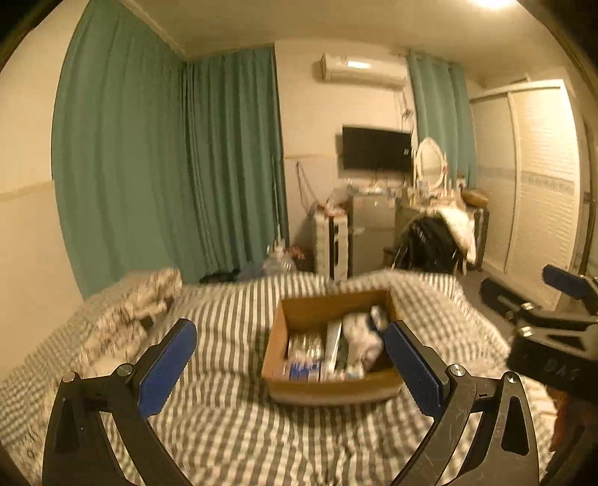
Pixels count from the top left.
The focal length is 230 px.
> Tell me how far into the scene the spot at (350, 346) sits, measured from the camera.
0.374 m.
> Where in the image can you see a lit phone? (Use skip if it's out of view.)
skip
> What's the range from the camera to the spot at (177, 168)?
1.704 m.
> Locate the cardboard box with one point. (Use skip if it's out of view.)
(332, 389)
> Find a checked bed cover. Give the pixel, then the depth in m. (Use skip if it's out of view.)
(224, 411), 0.272 m
